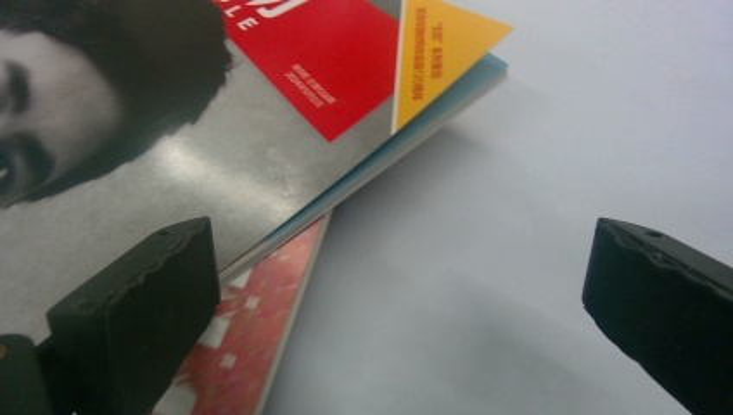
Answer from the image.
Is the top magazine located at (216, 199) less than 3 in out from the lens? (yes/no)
no

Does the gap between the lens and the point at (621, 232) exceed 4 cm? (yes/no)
yes

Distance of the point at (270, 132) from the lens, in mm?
121 mm

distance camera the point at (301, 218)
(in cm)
10.7 cm

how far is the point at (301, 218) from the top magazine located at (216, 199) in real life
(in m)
0.027 m

